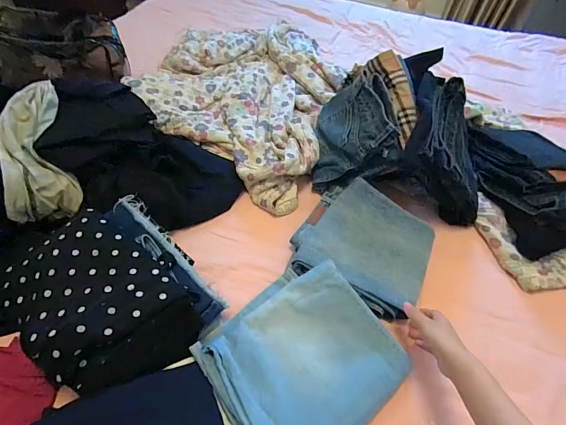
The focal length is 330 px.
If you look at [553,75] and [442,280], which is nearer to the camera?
[442,280]

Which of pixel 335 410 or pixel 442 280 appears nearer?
pixel 335 410

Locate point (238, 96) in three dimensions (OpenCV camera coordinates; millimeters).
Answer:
(-124, -321, 912)

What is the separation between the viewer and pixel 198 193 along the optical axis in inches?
29.03

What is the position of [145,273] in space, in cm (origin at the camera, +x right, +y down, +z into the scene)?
(-20.1, 8.9, 48.2)

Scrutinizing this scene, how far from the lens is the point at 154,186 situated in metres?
0.704

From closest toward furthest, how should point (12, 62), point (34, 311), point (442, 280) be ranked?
1. point (34, 311)
2. point (442, 280)
3. point (12, 62)

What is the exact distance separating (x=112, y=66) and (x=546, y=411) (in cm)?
115.8

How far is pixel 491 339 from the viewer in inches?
23.04

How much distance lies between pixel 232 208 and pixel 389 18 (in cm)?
108.9

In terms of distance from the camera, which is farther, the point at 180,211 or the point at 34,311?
the point at 180,211

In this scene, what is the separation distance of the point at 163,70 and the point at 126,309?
2.521 ft

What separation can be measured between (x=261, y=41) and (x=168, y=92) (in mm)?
379

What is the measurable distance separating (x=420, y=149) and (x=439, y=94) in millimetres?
125

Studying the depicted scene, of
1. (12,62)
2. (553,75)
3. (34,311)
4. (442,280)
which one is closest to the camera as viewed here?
(34,311)

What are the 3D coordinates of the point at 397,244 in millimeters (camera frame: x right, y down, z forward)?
(222, 62, 641)

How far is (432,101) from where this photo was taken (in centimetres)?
63.9

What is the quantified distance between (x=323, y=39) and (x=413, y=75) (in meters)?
0.581

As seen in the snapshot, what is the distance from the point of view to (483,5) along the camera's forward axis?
6.086 feet

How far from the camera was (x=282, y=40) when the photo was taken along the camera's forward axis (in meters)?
1.066

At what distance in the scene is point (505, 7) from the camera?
6.041 ft

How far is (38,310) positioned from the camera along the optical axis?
1.450 feet

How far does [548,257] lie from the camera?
2.133ft
